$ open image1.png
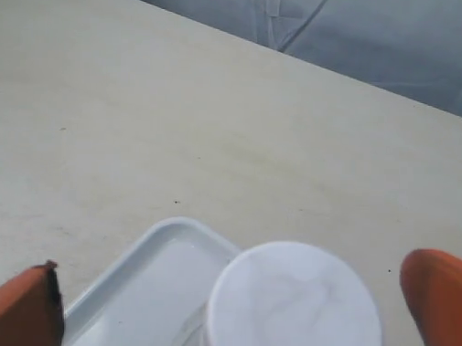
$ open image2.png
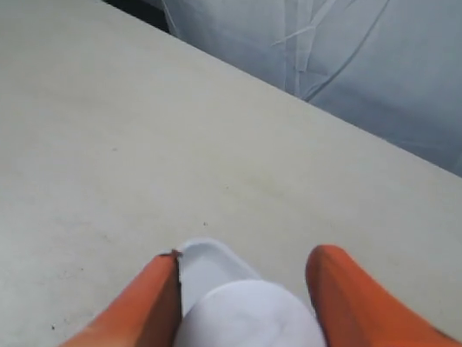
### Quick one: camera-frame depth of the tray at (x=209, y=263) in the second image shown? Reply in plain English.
Somewhere near 40.2 centimetres.

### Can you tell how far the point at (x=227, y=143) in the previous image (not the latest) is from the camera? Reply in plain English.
The camera is 43.7 centimetres from the point at (x=227, y=143) in the previous image (not the latest).

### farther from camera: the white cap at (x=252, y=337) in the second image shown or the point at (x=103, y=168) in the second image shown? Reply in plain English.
I think the point at (x=103, y=168) in the second image shown.

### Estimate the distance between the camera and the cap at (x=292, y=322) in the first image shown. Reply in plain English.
Somewhere near 9.3 centimetres.

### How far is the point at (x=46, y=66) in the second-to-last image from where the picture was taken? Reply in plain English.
50.4 centimetres.

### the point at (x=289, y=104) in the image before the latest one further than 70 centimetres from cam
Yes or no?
No

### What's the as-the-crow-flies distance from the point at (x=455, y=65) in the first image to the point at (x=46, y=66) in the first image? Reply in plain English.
I'd say 44.8 centimetres.

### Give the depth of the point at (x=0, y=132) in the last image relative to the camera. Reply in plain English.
It's 49.7 centimetres away.

